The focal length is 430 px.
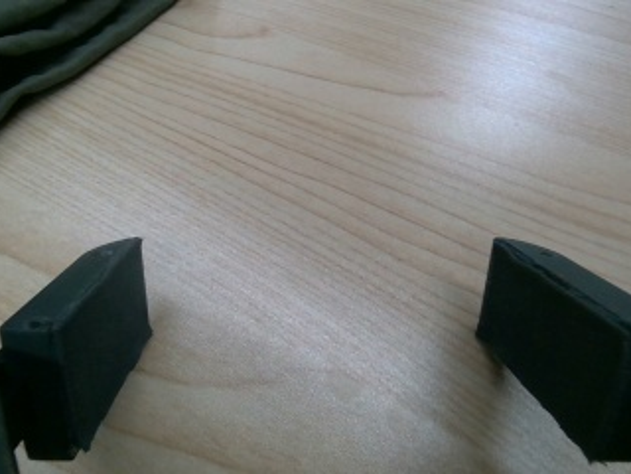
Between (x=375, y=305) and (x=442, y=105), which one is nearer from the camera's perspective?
(x=375, y=305)

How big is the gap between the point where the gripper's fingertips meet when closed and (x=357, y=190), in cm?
2.8

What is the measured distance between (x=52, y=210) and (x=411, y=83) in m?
0.119

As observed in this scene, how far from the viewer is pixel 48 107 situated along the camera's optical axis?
133 millimetres

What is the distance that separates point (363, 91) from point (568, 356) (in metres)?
0.102

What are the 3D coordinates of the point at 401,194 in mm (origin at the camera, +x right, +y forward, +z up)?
(24, 125, 12)

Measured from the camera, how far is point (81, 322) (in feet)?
0.207

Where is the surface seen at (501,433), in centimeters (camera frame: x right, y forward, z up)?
(4.0, 9.6, -4.3)

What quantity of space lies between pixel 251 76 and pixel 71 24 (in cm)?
6.3

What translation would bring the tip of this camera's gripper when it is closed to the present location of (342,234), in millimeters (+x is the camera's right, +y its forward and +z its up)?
(8, 4, 9)

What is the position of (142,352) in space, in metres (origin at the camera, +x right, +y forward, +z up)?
(-0.041, 0.097, -0.027)

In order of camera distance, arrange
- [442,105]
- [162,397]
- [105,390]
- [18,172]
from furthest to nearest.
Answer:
[442,105] > [18,172] > [162,397] > [105,390]

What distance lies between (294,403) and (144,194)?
0.070 metres

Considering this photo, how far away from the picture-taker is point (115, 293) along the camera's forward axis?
7.4 centimetres

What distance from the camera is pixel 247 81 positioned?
143mm

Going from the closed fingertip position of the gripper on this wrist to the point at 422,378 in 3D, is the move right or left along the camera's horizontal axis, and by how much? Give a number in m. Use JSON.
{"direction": "right", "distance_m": 0.025}

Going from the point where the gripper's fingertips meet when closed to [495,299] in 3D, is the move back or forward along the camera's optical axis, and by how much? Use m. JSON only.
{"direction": "back", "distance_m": 0.025}

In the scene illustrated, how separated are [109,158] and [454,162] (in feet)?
0.340

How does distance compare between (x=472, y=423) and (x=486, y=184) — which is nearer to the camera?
(x=472, y=423)

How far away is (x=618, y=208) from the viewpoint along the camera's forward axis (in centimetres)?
12.8

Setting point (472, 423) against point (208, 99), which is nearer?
point (472, 423)

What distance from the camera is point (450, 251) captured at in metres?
0.117

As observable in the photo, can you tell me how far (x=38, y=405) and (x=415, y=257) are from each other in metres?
0.089

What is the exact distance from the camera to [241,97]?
0.139 meters

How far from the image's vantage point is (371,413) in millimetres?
96

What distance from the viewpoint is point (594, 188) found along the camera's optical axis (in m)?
0.130

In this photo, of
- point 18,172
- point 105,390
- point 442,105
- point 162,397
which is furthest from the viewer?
point 442,105
